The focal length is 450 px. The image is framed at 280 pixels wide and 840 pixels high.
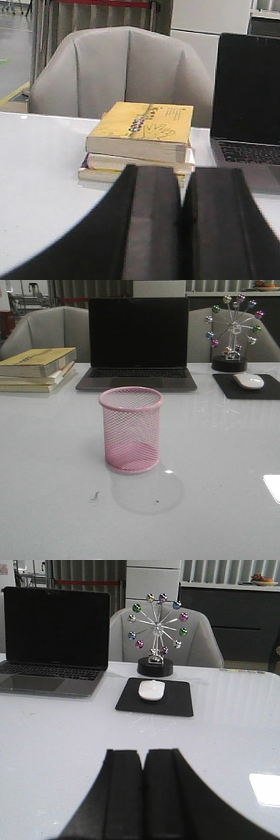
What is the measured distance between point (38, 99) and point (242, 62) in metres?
0.504

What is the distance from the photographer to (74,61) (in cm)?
115.4

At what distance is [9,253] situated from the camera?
0.484 m

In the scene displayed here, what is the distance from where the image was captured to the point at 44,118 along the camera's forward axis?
918mm

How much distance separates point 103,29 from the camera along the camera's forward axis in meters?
1.224

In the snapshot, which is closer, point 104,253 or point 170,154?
point 104,253

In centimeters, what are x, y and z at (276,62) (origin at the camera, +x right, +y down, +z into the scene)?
(25.8, -14.6, 81.8)

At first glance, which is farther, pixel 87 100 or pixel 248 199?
pixel 87 100

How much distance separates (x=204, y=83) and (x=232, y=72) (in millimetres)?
322

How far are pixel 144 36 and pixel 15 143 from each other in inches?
22.32

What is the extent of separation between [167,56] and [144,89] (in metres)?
0.110

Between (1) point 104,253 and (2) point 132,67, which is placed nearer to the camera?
(1) point 104,253

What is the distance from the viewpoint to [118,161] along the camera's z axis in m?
0.652

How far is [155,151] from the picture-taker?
64.2 centimetres

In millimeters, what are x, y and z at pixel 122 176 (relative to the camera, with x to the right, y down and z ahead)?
(-4, 9, 112)

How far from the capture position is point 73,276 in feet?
0.244

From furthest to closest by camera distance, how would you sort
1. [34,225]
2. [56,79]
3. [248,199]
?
[56,79]
[34,225]
[248,199]

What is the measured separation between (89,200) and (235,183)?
1.655 ft

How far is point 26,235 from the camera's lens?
517 mm

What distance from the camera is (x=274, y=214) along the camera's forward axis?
0.592 metres

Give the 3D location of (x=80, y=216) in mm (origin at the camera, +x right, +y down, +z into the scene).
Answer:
(-70, 91, 563)

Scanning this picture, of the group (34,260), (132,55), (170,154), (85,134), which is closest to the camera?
(34,260)

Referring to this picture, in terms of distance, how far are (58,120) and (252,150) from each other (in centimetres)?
38.8
